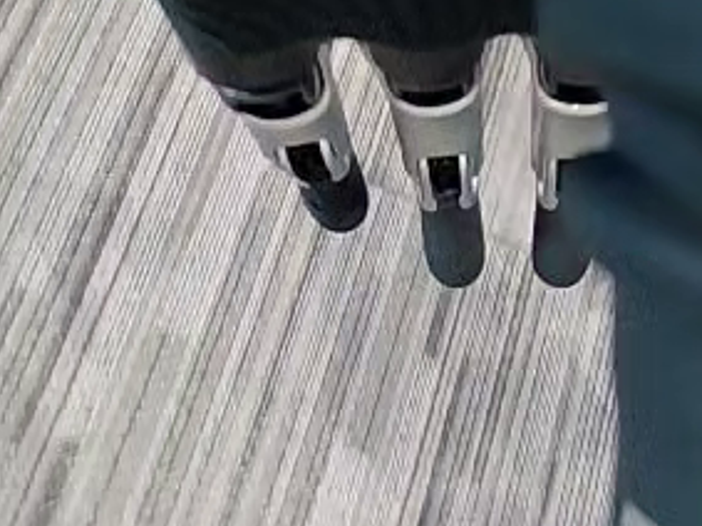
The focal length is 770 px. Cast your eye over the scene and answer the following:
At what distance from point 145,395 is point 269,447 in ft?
0.29

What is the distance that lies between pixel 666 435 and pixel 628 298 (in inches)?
0.51

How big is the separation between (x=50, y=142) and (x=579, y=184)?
1.983 feet

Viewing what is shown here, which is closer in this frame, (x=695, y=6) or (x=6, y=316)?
(x=695, y=6)

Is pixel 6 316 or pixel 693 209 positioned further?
pixel 6 316

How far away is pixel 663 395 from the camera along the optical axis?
6.4 centimetres

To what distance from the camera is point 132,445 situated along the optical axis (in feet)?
1.84

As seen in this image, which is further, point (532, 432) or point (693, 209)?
point (532, 432)

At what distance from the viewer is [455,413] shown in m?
0.61

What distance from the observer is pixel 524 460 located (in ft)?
2.00

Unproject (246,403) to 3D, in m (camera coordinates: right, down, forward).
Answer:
(-0.075, 0.103, 0.586)

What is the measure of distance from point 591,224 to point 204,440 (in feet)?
1.76

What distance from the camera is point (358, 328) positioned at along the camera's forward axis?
62.4 cm

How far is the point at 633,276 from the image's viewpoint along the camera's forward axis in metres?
0.06

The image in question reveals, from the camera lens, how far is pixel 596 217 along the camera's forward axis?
66 millimetres

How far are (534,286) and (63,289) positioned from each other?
0.36 m

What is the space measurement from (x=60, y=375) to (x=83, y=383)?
14 millimetres

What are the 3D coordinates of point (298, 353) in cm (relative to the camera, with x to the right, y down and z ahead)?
(-3.9, 6.9, 60.8)

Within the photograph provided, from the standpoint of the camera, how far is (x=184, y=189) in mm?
636

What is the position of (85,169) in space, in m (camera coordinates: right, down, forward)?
(-0.180, -0.059, 0.625)

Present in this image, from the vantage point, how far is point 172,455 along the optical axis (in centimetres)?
56.4
